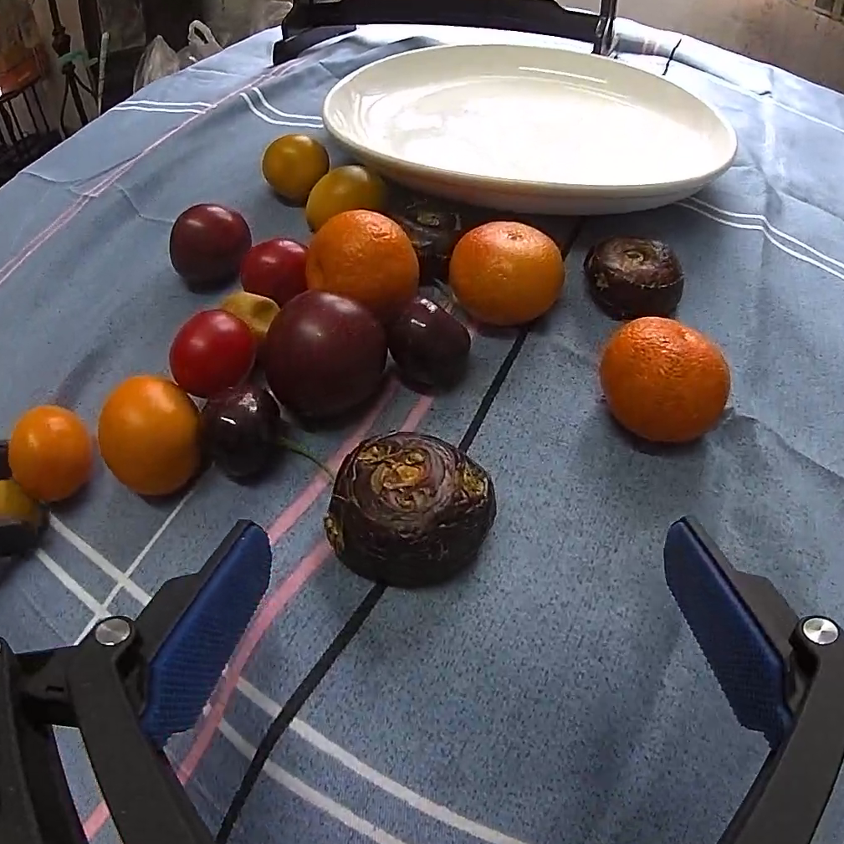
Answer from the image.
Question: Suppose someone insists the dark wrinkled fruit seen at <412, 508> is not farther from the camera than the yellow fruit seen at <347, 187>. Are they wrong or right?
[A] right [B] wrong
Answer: A

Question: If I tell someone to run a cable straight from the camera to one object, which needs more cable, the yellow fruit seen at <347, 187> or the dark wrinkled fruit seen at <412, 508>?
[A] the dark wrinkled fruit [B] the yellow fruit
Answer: B

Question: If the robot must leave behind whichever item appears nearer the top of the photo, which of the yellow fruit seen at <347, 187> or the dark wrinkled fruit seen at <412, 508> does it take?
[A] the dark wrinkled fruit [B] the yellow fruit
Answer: A

